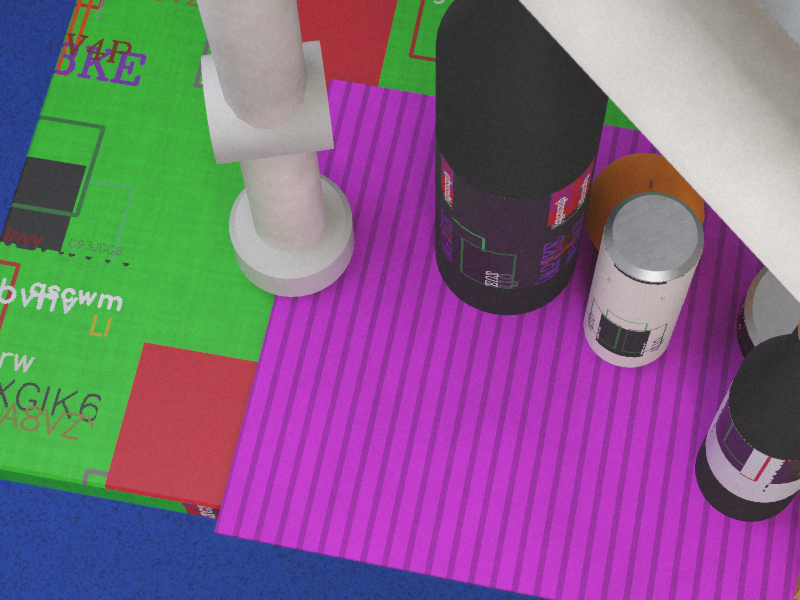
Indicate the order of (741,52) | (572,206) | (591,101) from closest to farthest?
(741,52)
(591,101)
(572,206)

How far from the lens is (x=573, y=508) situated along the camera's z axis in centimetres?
92.3

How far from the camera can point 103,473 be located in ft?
3.083

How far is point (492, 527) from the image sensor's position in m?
0.919

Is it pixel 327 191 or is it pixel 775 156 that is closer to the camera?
pixel 775 156

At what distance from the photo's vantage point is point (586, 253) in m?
0.987

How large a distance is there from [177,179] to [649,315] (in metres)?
0.323

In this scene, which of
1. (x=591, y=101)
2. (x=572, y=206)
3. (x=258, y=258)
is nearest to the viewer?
(x=591, y=101)

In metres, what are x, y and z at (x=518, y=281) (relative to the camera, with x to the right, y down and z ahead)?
(0.069, -0.011, 0.926)

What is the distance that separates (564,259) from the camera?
0.928 meters

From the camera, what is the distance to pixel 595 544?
914mm

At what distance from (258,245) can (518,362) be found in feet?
0.561

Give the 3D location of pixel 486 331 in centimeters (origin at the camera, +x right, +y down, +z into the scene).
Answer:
(5.2, 1.9, 96.8)

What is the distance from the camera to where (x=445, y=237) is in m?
0.922

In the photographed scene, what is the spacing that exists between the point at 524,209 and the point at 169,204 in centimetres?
27.1

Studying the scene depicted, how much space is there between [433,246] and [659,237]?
0.619ft

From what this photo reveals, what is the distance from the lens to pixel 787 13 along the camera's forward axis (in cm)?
104.7

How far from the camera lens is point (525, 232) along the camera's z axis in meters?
0.866

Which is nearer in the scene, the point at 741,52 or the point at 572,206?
the point at 741,52

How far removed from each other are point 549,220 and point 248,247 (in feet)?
0.643

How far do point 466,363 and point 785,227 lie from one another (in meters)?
0.568

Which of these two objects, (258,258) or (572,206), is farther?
(258,258)

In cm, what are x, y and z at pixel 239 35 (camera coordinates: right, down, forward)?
(-7.0, -11.5, 69.7)
